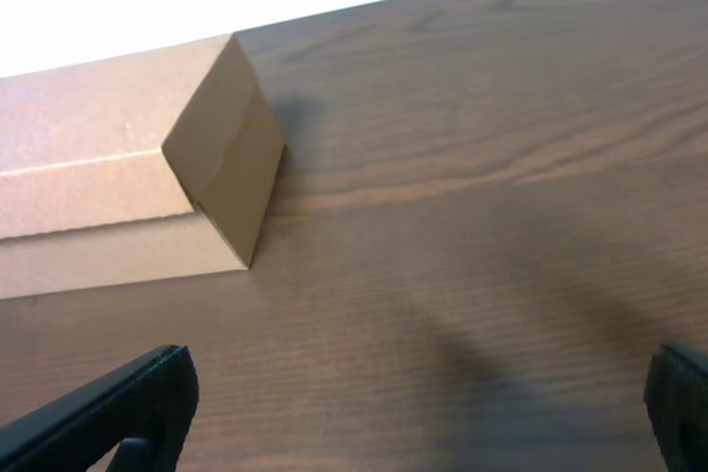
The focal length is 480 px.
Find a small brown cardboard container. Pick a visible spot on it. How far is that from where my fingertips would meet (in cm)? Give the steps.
Where the fingertips would meet: at (416, 380), depth ≈ 9.5 cm
Small brown cardboard container: at (118, 150), depth ≈ 24.0 cm
Forward = object depth - fingertip depth = 24.0 - 9.5 = 14.5 cm
Right of the fingertips ≈ -15.2 cm
Down from the fingertips ≈ -6.3 cm
Distance = sqrt(forward^2 + right^2 + down^2) = sqrt(14.5^2 + (-15.2)^2 + (-6.3)^2) = 21.9 cm
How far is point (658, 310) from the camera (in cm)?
24.0
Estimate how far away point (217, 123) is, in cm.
29.1
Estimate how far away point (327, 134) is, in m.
0.40
